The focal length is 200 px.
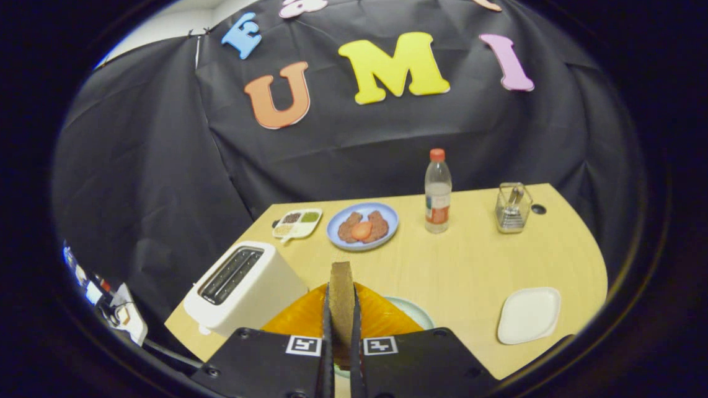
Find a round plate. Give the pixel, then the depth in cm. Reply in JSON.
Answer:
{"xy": [417, 313], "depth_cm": 27.6}

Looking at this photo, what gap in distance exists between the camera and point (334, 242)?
51.4 cm

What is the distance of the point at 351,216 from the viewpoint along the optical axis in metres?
0.625

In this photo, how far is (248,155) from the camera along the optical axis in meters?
0.859

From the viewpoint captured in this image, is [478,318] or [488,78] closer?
[478,318]

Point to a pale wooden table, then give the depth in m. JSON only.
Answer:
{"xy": [451, 267], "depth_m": 0.377}

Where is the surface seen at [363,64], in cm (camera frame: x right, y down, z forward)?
(4.3, -58.0, 58.1)

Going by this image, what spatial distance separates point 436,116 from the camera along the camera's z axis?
0.629 metres

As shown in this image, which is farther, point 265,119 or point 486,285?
point 265,119

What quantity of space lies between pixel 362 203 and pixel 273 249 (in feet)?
1.262

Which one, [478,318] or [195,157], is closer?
[478,318]

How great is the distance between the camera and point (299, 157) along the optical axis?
32.95 inches

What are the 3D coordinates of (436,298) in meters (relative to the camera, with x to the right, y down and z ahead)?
(0.160, 0.218, 0.314)

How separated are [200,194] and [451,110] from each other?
1197mm

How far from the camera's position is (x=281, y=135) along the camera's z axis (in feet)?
2.623

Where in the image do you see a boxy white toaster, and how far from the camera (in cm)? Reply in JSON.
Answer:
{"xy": [243, 288], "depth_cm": 23.1}

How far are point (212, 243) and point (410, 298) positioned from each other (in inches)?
39.13

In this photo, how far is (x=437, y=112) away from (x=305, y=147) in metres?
0.556

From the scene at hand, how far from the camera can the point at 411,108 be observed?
64.0 cm

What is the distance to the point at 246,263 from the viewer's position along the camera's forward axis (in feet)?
0.949
